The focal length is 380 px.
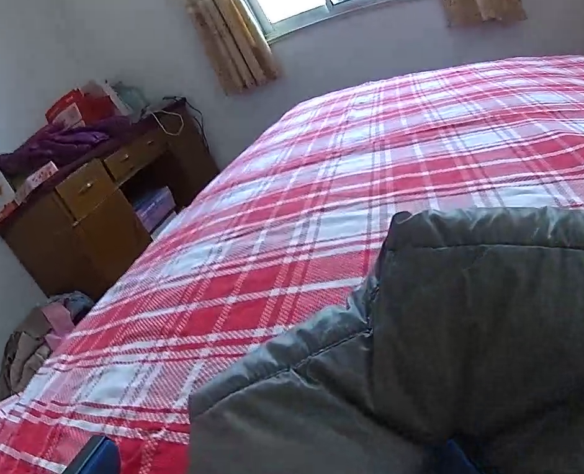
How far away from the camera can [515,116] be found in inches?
17.44

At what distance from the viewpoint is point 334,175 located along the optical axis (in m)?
0.45

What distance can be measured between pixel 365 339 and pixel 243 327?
0.16 metres

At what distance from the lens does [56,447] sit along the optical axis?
0.695 feet

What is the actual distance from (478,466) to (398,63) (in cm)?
198.0

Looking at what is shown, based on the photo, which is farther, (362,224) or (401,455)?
(362,224)

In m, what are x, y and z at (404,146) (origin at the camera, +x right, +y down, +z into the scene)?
(0.141, -0.120, 0.466)

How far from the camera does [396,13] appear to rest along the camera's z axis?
1.61 metres

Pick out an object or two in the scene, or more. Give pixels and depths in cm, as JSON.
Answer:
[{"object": "grey padded jacket", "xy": [522, 334], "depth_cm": 8.0}, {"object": "cluttered wooden desk", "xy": [99, 210], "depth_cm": 141.8}]

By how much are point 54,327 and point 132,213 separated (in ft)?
1.94

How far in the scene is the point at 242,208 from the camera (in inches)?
18.52

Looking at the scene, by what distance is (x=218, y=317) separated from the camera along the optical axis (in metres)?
0.28

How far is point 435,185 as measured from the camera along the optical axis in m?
0.34

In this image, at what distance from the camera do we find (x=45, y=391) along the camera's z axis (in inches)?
11.60

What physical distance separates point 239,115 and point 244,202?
1760 mm

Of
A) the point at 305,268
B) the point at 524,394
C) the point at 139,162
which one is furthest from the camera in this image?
the point at 139,162

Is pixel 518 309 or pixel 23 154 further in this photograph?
pixel 23 154

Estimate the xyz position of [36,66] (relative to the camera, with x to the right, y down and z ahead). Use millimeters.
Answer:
(-1447, -1123, 1754)
